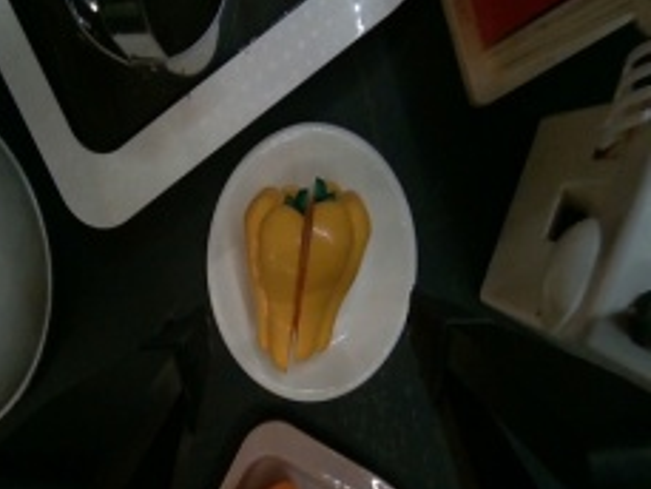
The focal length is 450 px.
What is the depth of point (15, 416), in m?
0.217
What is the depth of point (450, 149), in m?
0.223
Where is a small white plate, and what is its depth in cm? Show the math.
Pixel: (370, 319)
Endpoints: (208, 262), (416, 262)
Size in pixels = 416 - 208 = 208 px
Real size ≈ 10.0 cm
Distance from the camera = focal length * real size / size in pixels = 450 * 10.0 / 208 = 21.6 cm
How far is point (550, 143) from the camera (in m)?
0.208
